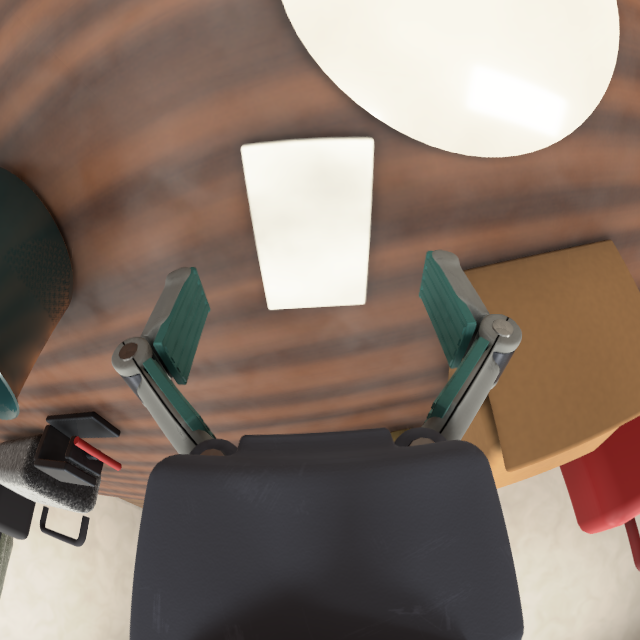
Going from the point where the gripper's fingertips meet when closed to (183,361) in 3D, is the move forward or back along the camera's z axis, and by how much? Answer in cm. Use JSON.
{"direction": "back", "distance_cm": 2.5}

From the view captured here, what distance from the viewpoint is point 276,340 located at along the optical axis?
22.0 cm

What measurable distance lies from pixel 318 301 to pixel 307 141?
9.3 centimetres

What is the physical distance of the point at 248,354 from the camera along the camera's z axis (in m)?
0.23

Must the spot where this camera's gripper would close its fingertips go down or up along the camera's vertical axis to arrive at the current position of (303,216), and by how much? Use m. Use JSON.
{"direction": "up", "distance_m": 0.033}

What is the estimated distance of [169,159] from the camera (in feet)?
0.42

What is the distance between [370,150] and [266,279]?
3.51 inches

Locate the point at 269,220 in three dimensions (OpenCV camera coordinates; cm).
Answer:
(-2.5, -4.9, 15.1)

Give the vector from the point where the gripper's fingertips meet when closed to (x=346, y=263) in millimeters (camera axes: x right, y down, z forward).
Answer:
(18, -13, 36)

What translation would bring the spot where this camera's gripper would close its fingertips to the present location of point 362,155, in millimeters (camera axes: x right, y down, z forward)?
(22, -56, -5)

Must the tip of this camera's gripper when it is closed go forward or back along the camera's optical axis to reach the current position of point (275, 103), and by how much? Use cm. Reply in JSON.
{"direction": "back", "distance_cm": 2.0}

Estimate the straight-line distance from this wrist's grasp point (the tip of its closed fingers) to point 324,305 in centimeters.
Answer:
5.8

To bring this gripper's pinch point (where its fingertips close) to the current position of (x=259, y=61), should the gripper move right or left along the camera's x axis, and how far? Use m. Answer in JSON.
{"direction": "left", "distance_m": 0.022}

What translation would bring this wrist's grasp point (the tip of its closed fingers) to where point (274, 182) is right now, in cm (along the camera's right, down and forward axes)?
(-1.8, -4.6, 0.2)

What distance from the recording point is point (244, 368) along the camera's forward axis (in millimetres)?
241

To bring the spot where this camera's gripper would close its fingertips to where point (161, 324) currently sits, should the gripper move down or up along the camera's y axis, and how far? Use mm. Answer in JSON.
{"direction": "down", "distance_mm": 19}

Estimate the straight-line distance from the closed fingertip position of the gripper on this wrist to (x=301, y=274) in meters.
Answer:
0.04

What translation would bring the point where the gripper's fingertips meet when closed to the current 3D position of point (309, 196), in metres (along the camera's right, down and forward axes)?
(-0.002, -0.041, 0.008)

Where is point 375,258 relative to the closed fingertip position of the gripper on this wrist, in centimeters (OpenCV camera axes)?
(3.5, -1.7, 4.1)

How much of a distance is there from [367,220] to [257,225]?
5.5 centimetres
